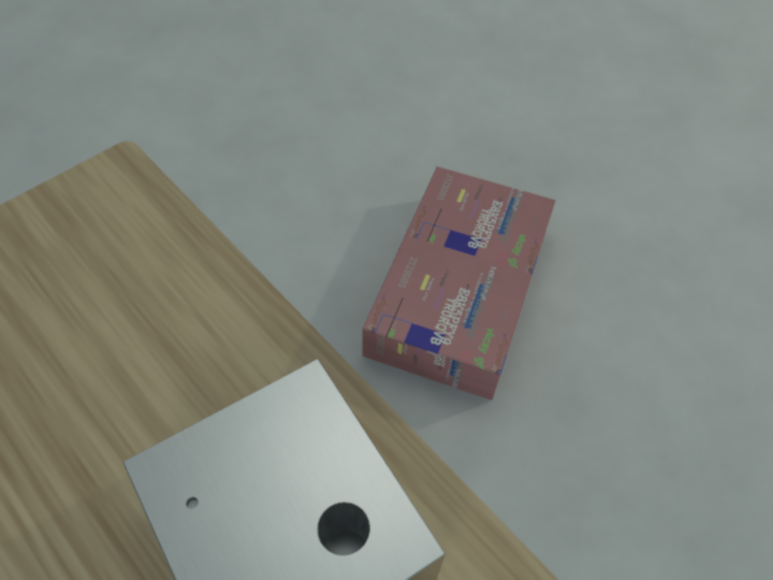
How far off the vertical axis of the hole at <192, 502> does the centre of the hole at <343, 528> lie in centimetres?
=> around 6.5 centimeters
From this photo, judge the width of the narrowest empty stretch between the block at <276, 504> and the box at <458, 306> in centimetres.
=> around 3.6 centimeters
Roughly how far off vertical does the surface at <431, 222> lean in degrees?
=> around 90°
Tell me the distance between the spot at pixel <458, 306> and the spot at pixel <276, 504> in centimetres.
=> around 14.4 centimeters
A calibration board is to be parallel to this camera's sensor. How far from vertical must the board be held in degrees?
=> around 56°
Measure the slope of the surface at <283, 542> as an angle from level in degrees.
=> around 0°
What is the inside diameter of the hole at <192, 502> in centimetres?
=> around 0.5 centimeters
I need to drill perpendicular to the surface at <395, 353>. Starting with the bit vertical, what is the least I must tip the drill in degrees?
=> around 90°
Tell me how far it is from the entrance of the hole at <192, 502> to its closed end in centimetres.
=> around 0.4 centimeters
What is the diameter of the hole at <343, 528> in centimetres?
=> around 2.2 centimeters
